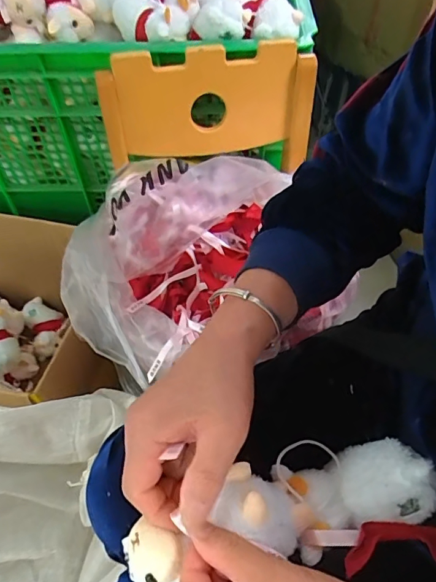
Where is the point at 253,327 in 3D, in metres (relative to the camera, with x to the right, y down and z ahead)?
(0.025, 0.026, 0.313)

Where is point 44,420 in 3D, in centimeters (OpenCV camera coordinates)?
(-22.3, 16.7, 56.4)

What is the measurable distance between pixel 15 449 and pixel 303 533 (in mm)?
438

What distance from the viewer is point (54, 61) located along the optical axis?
606mm

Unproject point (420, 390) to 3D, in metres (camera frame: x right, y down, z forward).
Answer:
(0.162, 0.080, 0.350)

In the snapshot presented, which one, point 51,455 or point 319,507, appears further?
point 51,455

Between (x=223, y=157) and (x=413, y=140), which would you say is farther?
(x=223, y=157)

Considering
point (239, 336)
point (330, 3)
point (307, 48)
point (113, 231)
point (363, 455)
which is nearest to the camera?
point (239, 336)

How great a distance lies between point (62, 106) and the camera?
68.1 cm

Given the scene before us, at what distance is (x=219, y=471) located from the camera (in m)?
0.256

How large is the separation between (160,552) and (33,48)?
0.609 meters

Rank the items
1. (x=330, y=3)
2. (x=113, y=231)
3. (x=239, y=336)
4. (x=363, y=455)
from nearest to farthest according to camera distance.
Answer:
(x=239, y=336) < (x=363, y=455) < (x=113, y=231) < (x=330, y=3)

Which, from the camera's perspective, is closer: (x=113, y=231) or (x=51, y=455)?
(x=51, y=455)

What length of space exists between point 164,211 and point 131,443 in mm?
440

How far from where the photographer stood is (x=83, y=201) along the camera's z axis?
0.818 m

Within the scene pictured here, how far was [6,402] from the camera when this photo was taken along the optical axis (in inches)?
21.65

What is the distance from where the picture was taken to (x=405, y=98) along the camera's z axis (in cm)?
32.5

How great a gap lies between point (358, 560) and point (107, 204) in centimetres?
55.3

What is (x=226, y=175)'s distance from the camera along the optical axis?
24.85 inches

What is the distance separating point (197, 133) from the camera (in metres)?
0.642

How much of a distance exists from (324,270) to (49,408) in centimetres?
38.8

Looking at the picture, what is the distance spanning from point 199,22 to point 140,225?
28.3 centimetres

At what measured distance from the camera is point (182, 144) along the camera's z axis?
64.8cm
